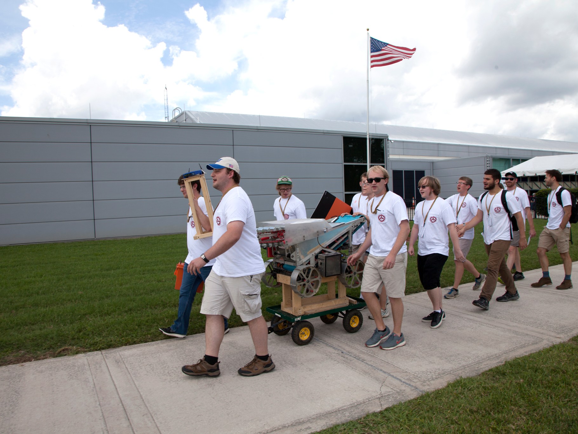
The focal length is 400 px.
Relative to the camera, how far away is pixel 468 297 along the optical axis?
6.21 meters

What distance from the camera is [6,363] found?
12.7ft

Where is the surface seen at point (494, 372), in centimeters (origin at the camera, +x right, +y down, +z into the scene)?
(176, 133, 348)

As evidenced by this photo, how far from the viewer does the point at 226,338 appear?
4.59 meters

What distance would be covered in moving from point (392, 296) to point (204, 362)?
2006 mm

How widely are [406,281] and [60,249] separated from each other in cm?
1020

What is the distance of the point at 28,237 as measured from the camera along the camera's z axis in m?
14.0

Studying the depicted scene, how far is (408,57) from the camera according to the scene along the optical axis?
15035mm

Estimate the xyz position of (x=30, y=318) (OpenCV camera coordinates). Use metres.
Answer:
(-3.28, 1.29, 5.10)

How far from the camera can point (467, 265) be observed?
254 inches

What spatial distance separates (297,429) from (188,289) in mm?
2199

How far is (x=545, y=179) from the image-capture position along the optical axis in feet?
21.2

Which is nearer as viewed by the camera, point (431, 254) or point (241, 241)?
point (241, 241)

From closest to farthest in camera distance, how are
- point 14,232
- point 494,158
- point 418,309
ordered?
point 418,309
point 14,232
point 494,158

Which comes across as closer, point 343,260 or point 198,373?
point 198,373

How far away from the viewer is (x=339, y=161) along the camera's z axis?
18903 millimetres

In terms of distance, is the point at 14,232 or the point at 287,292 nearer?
the point at 287,292

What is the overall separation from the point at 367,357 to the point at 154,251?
8393 mm

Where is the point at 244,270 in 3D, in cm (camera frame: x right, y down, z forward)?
(-39, 46, 352)

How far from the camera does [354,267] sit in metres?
4.94

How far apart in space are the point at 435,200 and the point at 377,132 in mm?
34990

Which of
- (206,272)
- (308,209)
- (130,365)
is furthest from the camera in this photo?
(308,209)

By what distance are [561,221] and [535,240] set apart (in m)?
5.54
